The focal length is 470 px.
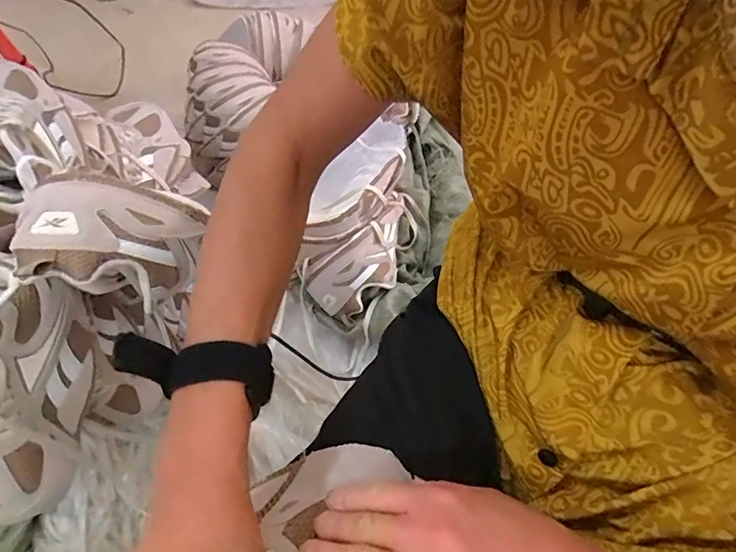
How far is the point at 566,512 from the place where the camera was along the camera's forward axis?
0.980 feet

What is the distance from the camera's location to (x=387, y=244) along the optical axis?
725mm

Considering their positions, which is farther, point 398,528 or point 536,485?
point 536,485

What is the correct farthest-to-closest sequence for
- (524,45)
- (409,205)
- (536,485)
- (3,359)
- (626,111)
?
(409,205) > (3,359) > (536,485) > (524,45) > (626,111)

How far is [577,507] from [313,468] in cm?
17.1

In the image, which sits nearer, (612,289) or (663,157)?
(663,157)

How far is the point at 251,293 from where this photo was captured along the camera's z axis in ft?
0.867

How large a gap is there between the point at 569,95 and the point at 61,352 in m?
0.431

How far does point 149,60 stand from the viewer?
48.00 inches

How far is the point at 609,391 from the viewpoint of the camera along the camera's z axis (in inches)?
10.73

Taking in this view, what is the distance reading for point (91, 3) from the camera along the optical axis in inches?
50.42

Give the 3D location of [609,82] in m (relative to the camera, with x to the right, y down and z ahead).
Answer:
(0.093, -0.075, 0.180)

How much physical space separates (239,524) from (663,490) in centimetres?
23.3

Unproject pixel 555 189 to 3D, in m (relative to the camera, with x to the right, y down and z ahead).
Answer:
(0.088, -0.041, 0.220)

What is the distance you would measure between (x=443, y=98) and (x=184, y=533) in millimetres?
248

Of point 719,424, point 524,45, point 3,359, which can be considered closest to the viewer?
point 524,45

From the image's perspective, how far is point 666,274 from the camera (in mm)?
215

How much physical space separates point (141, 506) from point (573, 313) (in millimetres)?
529

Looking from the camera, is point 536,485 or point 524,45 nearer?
point 524,45

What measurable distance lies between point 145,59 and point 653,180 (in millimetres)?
1344

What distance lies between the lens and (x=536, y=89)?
0.211m

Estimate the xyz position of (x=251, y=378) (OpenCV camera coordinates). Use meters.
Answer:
(-0.066, 0.058, 0.266)

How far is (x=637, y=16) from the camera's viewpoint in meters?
0.161
